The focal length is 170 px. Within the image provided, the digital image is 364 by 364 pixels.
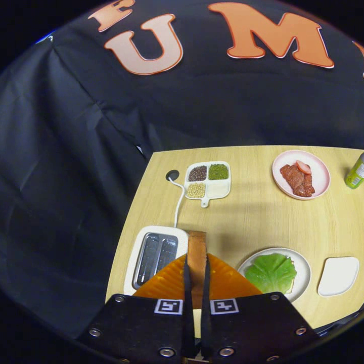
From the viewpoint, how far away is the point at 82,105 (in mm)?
688

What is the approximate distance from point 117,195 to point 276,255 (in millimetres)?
938

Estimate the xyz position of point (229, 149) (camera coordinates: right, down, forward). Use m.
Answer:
(0.192, -0.154, 0.653)

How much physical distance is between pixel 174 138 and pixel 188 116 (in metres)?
0.21

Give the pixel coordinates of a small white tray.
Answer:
(338, 275)

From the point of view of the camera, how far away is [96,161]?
871 millimetres

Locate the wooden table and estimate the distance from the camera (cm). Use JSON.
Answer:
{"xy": [254, 217], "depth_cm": 43.1}

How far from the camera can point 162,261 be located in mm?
289

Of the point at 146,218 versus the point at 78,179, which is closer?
the point at 146,218

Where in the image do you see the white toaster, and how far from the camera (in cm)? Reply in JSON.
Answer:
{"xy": [155, 252], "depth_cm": 30.8}

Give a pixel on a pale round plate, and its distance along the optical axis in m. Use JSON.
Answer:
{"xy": [303, 275], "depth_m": 0.260}

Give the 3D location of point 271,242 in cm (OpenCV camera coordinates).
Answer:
(23.3, 18.5, 36.5)

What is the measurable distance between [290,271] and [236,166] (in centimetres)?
43.9

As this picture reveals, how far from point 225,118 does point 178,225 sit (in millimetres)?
539

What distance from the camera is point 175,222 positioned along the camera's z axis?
0.50 meters

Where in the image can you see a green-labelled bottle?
[360, 168]

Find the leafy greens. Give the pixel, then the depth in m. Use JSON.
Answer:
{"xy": [271, 273], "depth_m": 0.292}

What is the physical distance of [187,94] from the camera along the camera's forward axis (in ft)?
1.99

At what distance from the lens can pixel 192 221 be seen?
19.28 inches

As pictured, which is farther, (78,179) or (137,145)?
(137,145)

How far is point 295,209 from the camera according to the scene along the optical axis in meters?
0.40

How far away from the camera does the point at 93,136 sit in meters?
0.79

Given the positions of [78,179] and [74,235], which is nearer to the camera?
[74,235]
